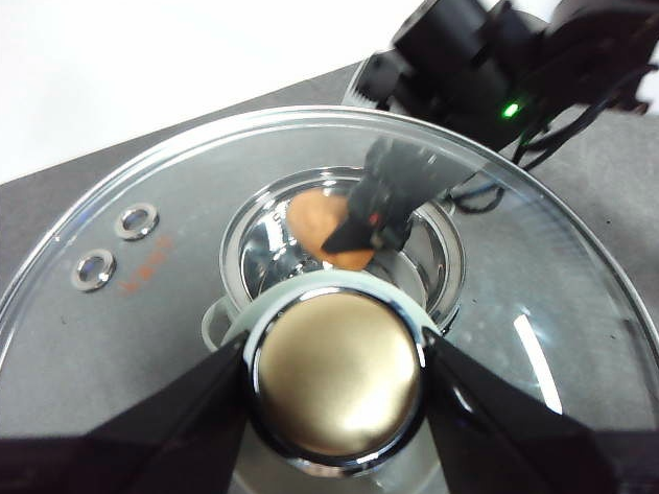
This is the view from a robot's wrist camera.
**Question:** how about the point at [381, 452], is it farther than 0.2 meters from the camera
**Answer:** no

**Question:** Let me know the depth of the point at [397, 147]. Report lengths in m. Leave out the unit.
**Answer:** 0.221

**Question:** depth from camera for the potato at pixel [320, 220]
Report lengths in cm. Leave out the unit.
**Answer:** 23.3

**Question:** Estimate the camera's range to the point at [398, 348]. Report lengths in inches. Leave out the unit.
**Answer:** 4.4

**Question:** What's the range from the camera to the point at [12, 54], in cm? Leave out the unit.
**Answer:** 59.6

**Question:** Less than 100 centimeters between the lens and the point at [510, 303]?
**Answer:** yes

